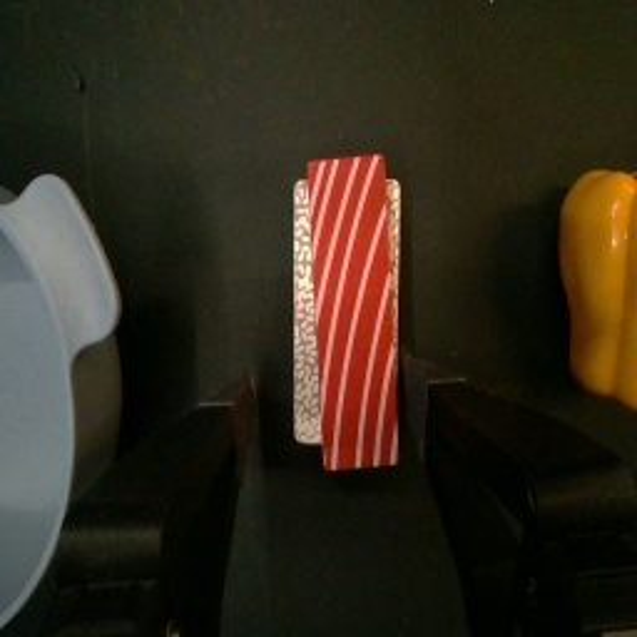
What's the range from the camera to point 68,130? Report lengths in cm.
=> About 14.4cm
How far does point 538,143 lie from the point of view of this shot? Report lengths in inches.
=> About 5.3in
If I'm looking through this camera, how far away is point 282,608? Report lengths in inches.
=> About 6.0in
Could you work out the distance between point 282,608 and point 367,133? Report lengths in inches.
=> About 5.5in
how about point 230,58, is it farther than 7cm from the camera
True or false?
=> True
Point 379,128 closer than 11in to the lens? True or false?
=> True
